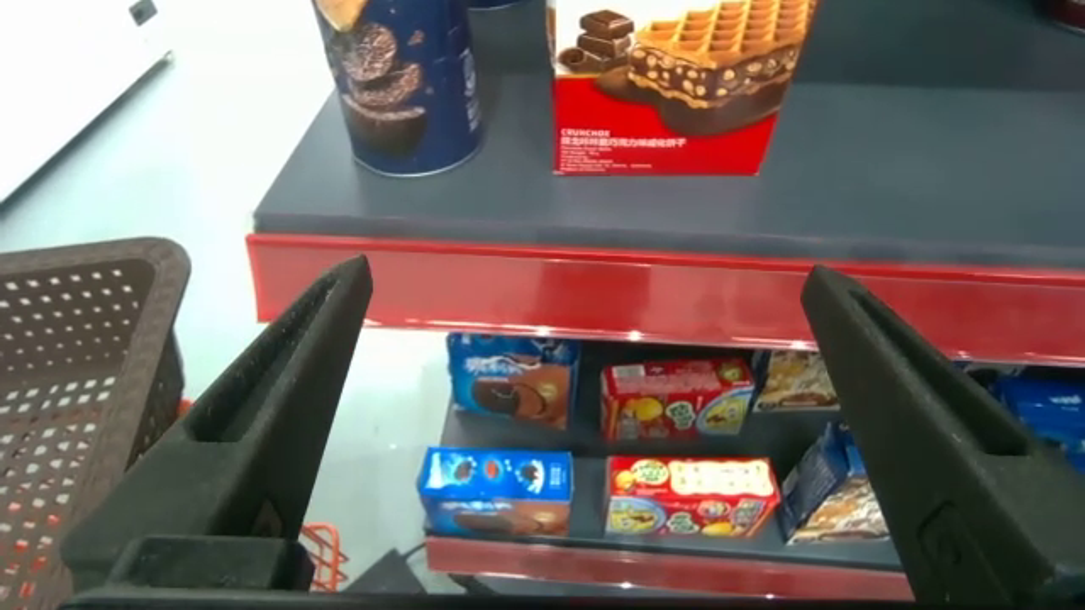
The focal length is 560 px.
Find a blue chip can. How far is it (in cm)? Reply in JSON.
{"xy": [407, 85], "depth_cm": 22.9}
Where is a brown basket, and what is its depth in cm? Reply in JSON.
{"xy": [70, 390], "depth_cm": 34.2}
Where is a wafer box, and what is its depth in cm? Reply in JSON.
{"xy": [668, 85], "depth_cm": 22.5}
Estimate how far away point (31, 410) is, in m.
0.33
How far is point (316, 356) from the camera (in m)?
0.10
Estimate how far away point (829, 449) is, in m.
0.45
